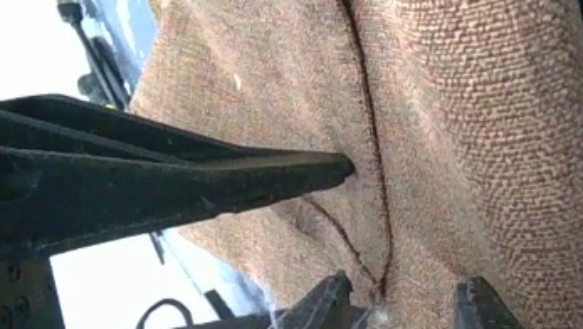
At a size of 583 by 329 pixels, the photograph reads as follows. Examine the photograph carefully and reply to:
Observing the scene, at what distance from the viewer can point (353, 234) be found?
0.627 feet

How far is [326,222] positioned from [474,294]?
0.08 meters

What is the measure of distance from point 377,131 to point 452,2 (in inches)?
2.51

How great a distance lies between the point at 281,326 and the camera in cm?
11.5

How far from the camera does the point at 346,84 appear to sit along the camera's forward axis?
0.518 ft

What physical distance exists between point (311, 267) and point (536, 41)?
14.5cm

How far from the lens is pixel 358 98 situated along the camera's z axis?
155mm

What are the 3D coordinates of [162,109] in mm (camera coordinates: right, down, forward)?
(-42, -18, 258)

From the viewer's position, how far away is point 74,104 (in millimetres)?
189

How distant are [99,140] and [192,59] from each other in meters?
0.08

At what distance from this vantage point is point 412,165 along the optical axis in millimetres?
142

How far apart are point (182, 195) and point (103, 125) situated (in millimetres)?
45

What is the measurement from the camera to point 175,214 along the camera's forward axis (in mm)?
152

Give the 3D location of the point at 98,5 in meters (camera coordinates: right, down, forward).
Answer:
(-0.117, -0.099, 0.494)

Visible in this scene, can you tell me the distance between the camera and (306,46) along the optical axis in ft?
0.55

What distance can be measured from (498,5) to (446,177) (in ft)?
0.13

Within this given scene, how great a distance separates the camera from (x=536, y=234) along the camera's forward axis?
0.10 meters

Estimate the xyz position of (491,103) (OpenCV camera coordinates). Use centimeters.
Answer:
(2.8, -0.9, 10.0)
